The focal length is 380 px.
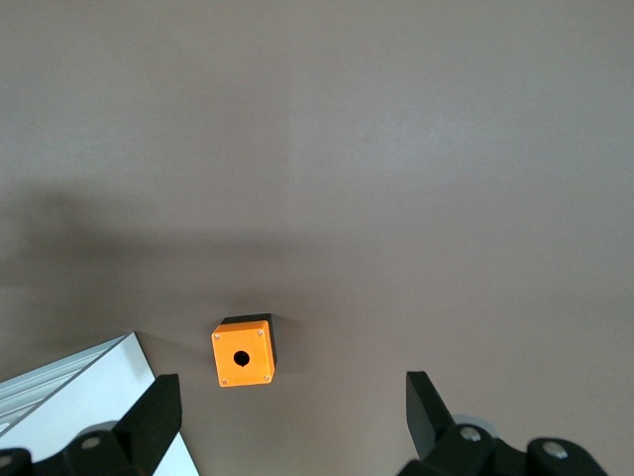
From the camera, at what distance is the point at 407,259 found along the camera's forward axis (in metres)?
0.546

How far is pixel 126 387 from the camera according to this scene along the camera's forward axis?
0.507 metres

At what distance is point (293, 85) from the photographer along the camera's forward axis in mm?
518

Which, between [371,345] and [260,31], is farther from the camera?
[371,345]

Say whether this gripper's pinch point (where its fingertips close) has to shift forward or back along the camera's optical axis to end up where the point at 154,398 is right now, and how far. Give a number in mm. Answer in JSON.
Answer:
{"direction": "back", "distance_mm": 36}

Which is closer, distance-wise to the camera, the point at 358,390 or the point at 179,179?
the point at 179,179

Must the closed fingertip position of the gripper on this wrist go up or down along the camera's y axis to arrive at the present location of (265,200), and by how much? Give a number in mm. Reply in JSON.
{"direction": "up", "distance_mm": 114}

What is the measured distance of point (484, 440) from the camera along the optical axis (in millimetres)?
101

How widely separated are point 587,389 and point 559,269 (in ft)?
0.625

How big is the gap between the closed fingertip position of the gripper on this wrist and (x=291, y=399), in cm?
45.8

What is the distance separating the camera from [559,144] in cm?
51.5

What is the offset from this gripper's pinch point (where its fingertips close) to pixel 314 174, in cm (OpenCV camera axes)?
(0.4, -15.1, 36.9)

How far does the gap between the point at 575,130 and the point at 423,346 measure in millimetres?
364

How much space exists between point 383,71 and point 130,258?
1.460 ft

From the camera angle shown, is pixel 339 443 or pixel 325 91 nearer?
pixel 325 91

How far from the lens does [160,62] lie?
20.46 inches

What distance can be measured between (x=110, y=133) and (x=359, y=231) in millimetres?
377

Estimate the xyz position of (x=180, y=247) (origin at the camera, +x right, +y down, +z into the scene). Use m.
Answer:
(-0.201, 0.011, 0.555)

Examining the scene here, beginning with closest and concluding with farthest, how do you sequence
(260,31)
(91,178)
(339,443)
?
(260,31)
(91,178)
(339,443)

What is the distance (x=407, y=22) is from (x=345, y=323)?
42.1 cm

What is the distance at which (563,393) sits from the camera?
56.5 centimetres

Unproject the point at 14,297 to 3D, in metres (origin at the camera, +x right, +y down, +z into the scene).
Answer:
(-0.461, 0.087, 0.573)

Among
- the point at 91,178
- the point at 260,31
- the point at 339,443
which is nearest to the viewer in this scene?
the point at 260,31

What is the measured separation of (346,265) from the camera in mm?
550

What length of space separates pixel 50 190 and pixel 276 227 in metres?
0.334

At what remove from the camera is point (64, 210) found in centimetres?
55.3

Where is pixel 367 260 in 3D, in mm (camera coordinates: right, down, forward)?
(68, 30, 548)
